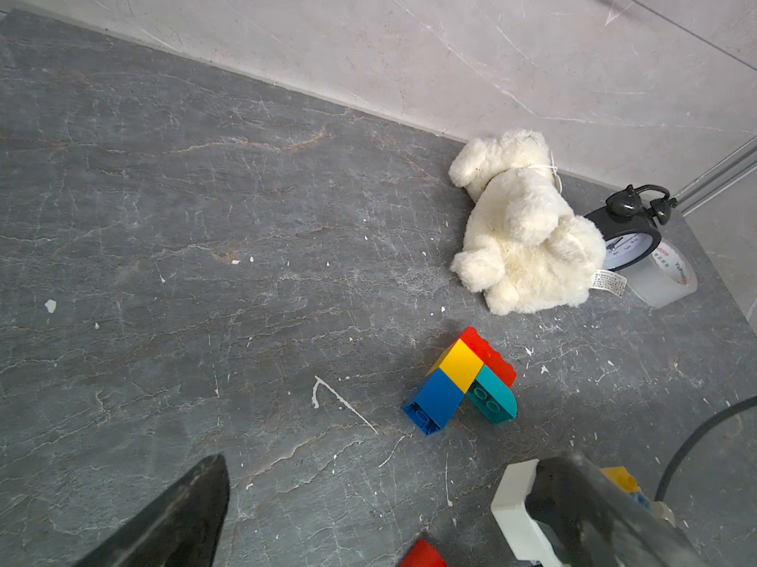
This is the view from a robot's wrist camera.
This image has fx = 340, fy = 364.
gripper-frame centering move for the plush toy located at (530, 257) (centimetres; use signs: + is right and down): (15.2, 5.0)
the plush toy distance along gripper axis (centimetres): 27.8
